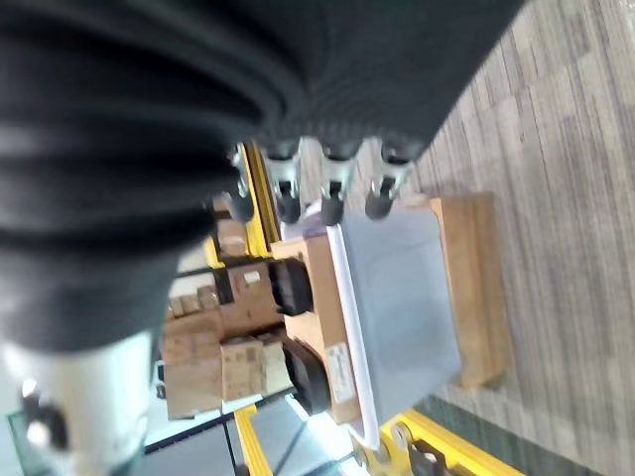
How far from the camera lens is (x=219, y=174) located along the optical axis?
0.067 metres

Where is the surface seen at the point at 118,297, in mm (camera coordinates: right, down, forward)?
(-40, 10, 69)

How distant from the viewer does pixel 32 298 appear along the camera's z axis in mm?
65

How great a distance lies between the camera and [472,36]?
67 millimetres

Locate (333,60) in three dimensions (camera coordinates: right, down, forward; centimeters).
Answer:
(0.7, -4.2, 6.8)

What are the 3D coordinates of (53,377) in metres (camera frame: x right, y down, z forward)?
(-0.060, 0.030, 0.077)

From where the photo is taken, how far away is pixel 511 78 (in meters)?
0.732

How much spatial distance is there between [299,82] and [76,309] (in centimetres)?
7.1

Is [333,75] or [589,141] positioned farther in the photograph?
[589,141]

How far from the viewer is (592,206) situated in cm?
65.6

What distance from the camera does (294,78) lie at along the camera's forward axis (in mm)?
68

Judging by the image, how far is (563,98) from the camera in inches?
25.66

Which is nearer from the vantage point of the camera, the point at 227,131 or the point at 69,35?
the point at 69,35

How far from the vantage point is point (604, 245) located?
25.60 inches

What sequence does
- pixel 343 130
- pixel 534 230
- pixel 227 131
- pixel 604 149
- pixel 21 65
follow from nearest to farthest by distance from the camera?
1. pixel 21 65
2. pixel 227 131
3. pixel 343 130
4. pixel 604 149
5. pixel 534 230

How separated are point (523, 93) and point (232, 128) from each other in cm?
90.5

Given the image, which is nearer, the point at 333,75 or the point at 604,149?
the point at 333,75

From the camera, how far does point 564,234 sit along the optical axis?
0.711 meters

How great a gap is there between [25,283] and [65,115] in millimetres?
36

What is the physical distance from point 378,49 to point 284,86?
0.070 feet

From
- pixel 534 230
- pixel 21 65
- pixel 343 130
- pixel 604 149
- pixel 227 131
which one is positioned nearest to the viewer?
pixel 21 65

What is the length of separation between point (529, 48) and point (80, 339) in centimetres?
95.8

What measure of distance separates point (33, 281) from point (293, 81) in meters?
0.067
